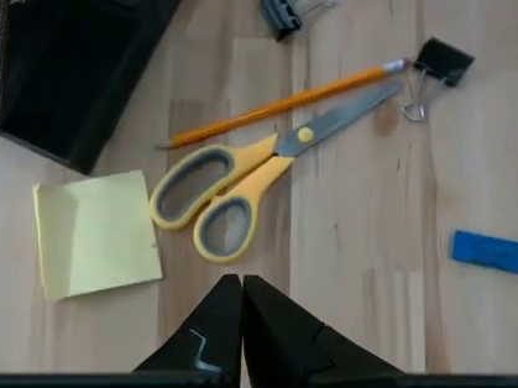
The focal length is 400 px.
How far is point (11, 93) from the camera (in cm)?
25.3
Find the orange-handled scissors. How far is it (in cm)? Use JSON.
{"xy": [265, 158], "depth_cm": 27.4}
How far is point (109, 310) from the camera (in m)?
0.270
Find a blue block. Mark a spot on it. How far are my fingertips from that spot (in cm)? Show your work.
Where the fingertips would meet: pixel (248, 296), depth ≈ 11.0 cm
Blue block: pixel (476, 248), depth ≈ 25.7 cm
Ahead = object depth − fingertip depth = 25.7 − 11.0 = 14.7 cm
Right of the fingertips ≈ 16.1 cm
Down from the fingertips ≈ -0.4 cm
Distance = √(ahead² + right² + down²) = √(14.7² + 16.1² + (-0.4)²) = 21.8 cm
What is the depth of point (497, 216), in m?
0.264
